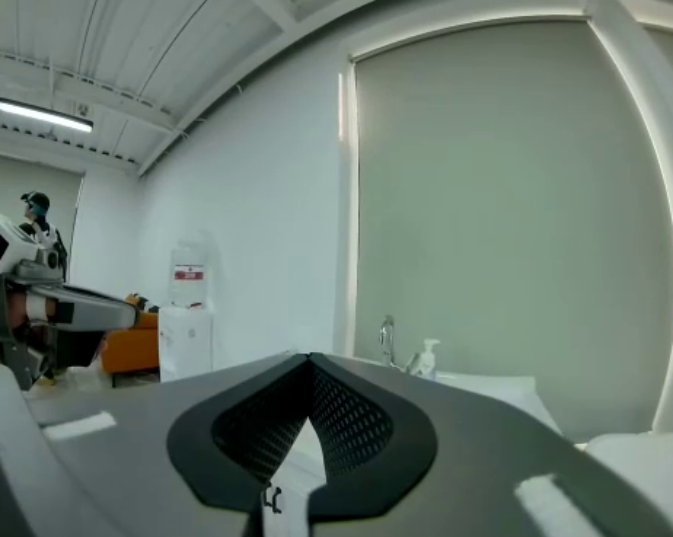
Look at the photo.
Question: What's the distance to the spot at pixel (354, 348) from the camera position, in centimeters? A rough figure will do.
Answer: The depth is 104 cm.

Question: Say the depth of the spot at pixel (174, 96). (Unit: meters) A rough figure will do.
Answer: It's about 1.54 m away.

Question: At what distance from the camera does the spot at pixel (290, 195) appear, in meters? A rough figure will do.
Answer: I'd estimate 1.09 m.

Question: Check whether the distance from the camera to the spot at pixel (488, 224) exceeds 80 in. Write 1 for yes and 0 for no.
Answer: 0

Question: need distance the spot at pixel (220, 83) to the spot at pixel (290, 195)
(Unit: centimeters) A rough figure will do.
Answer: Around 141 cm, point to point.

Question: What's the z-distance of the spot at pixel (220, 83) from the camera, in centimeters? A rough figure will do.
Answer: 134 cm or so.

